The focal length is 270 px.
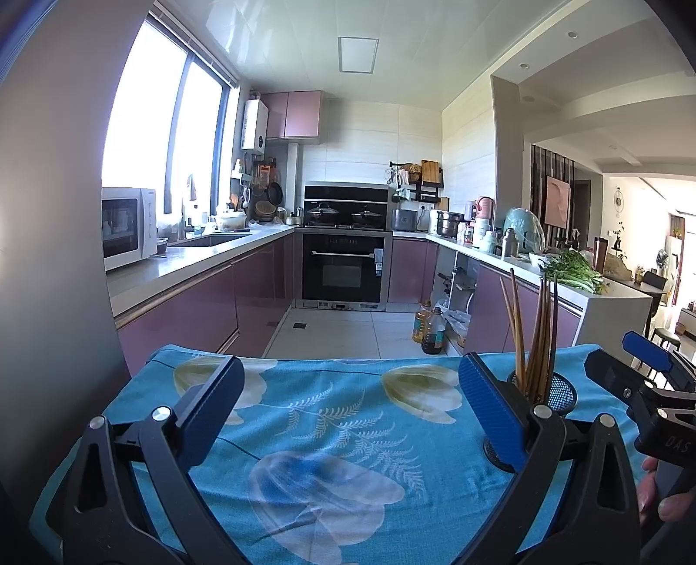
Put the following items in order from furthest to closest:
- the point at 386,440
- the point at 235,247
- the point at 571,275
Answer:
the point at 235,247 → the point at 571,275 → the point at 386,440

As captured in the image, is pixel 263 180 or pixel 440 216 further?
pixel 263 180

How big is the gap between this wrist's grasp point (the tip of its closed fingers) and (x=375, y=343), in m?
1.96

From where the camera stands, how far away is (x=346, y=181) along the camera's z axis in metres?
2.88

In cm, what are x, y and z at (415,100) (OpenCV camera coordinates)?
(73.7, -206.9, 250.6)

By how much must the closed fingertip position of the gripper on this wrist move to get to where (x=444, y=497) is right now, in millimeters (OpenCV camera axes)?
(90, 173, 52)

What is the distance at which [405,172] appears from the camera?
279.8 centimetres

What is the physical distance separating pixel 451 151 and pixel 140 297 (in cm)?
299.5

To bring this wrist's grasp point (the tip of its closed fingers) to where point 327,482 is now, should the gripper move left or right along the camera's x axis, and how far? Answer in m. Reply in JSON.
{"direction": "left", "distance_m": 0.024}

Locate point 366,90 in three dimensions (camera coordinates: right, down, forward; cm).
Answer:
(17.2, -204.6, 235.1)

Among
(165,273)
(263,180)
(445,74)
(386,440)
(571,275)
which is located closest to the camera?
(386,440)

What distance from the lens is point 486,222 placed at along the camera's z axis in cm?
176.5

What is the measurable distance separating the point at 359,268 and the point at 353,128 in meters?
1.66

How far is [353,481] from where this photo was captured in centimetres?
21.7

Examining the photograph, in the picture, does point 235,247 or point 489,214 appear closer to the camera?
point 235,247

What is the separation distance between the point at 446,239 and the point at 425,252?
424 millimetres

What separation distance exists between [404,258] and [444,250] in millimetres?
483

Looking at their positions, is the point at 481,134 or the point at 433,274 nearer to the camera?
the point at 481,134

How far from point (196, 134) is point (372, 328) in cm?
222.2

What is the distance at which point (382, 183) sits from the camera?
113.88 inches

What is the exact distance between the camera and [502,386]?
0.08 m

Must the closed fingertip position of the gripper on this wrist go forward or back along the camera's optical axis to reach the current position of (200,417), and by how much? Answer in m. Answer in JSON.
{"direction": "back", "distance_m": 0.063}

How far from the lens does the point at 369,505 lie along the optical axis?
0.19 meters

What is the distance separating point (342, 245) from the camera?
2.48m

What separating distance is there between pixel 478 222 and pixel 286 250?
162.2cm

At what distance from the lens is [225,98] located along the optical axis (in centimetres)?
187.4

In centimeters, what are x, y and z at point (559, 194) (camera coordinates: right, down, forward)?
(301.1, -124.2, 284.8)
